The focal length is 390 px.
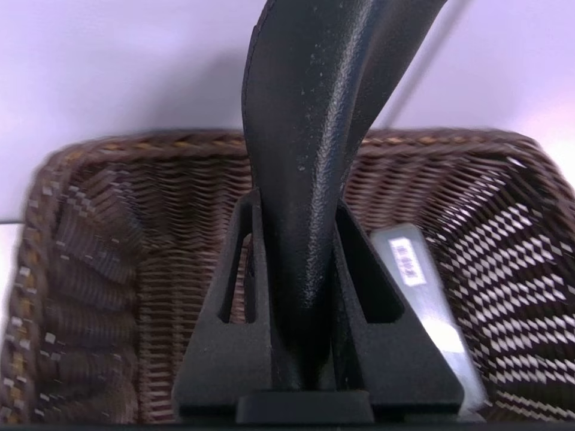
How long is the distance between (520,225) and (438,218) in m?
0.06

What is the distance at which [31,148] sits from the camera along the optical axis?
21.7 cm

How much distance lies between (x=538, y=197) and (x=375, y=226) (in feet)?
0.35

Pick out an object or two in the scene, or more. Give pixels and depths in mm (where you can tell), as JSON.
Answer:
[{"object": "basket", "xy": [505, 279], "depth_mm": 261}, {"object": "pouch", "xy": [305, 149]}]

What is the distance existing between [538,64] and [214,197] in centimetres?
19.4

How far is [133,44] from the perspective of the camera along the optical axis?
167mm

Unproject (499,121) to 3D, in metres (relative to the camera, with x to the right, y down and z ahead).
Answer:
(0.128, -0.058, 0.246)

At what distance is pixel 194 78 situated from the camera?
0.622 ft

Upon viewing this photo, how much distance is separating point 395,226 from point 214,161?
0.509 ft

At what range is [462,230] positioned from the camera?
11.52 inches

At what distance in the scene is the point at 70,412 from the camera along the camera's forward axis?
0.593 feet

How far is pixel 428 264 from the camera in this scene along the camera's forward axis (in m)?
0.29

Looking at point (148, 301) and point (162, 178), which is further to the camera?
point (148, 301)

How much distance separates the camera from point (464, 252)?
291 millimetres

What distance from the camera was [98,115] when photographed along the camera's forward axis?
0.20 metres

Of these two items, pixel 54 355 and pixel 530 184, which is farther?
pixel 530 184

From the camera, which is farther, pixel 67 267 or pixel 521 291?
pixel 521 291

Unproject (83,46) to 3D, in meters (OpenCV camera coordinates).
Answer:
(-0.091, -0.076, 0.164)
